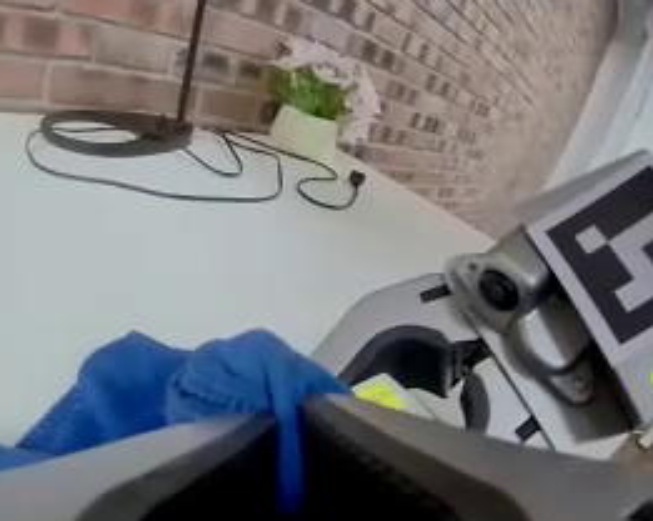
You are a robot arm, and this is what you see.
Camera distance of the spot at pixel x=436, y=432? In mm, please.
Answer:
Around 88 mm.
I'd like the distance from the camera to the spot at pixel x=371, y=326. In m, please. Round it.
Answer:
Around 0.18 m.
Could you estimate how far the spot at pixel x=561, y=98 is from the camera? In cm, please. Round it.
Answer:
Around 216 cm.
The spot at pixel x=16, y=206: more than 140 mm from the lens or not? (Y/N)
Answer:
Y.
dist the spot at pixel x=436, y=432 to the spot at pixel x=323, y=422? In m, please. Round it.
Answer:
Around 0.03 m.
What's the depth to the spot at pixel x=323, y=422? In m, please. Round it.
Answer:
Around 0.10 m.
